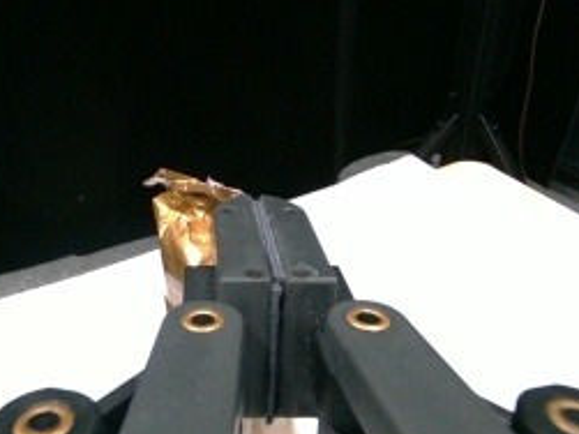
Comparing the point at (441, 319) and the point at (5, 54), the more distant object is the point at (5, 54).
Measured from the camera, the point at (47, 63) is 37 inches away.
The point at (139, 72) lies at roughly 41 inches from the camera.
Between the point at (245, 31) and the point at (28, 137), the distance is 21 inches.
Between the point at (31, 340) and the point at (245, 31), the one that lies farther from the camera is the point at (245, 31).
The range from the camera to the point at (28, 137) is 39 inches.
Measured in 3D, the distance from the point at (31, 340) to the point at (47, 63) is 31 inches.
